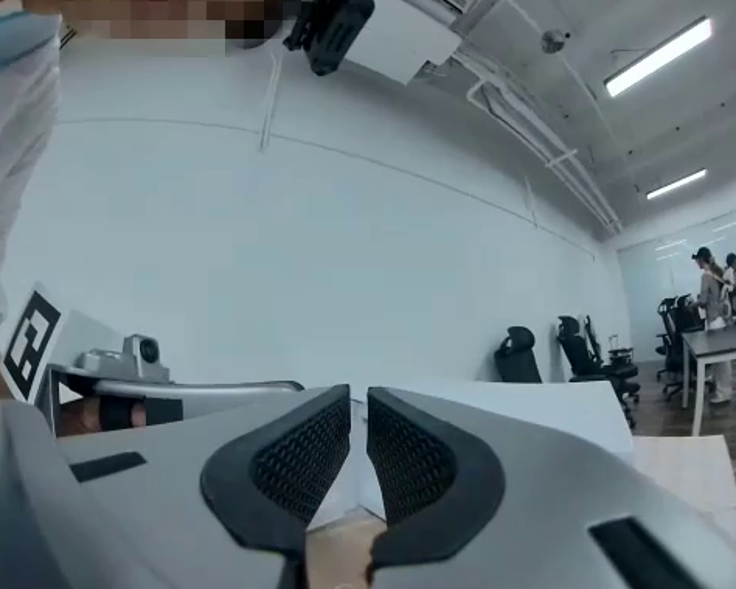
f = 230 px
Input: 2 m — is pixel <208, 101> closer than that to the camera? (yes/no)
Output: Yes.
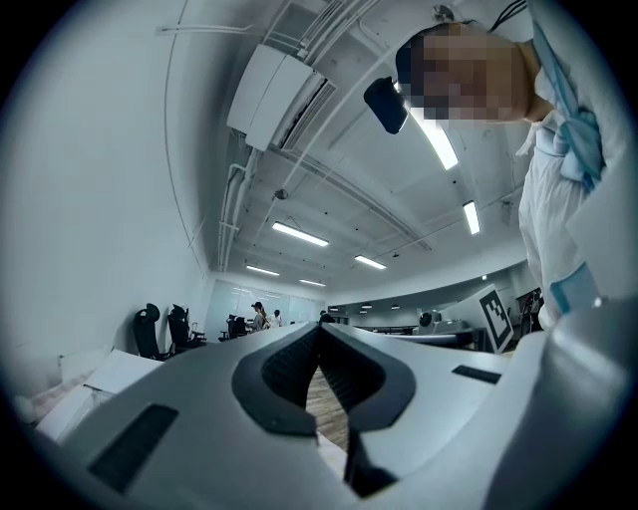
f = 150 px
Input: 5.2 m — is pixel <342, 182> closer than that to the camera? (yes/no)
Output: Yes.
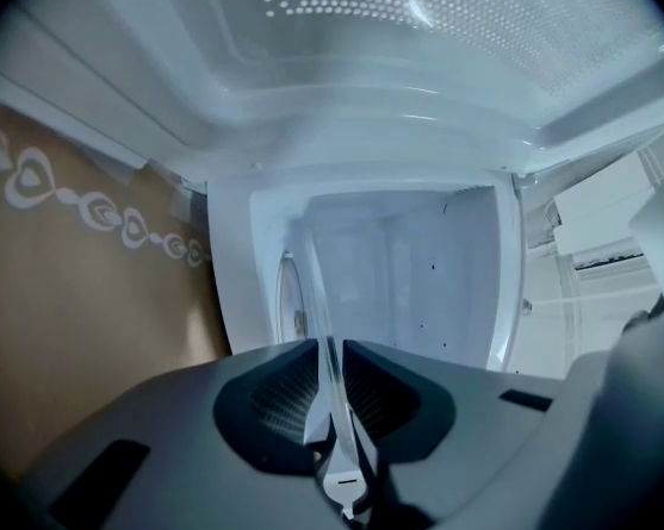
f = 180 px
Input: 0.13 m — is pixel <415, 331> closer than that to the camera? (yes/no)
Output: No.
